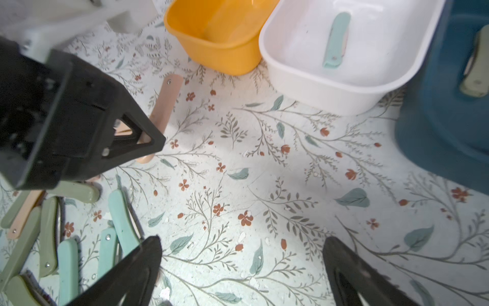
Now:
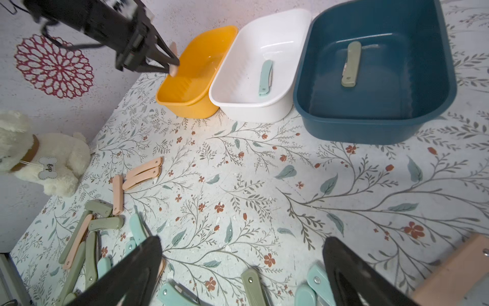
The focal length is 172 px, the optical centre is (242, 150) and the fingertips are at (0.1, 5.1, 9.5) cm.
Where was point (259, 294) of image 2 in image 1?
out of view
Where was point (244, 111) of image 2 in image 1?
[303, 84]
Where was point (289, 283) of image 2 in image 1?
out of view
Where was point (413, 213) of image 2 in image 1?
out of view
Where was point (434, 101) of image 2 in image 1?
out of view
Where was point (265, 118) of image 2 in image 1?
[331, 106]
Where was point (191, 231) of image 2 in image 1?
[200, 240]
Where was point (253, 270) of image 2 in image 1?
out of view
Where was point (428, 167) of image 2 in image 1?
out of view
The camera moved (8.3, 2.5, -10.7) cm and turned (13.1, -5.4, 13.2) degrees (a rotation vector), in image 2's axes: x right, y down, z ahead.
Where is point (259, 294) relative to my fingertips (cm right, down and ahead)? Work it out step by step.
Same point in image 1: out of view, so can't triangulate
Depth by eye ≈ 20.3 cm
Right of the camera ≈ 2.1 cm
Down from the camera ≈ 16.0 cm
From the fingertips = (right, down, depth) − fingertips = (2.1, 16.0, 20.3) − (0.1, 5.1, 9.5) = (2.0, 10.9, 10.8) cm
Is that point where the fingertips would close? no
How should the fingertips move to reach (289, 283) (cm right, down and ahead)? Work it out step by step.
Same point in image 1: out of view, so can't triangulate
Depth by eye ≈ 20.5 cm
Right of the camera ≈ 5.7 cm
Down from the camera ≈ 14.8 cm
From the fingertips = (right, down, depth) − fingertips = (5.7, 14.8, 20.5) − (0.1, 5.1, 9.5) = (5.6, 9.7, 11.0) cm
Is that point where the fingertips would close? no
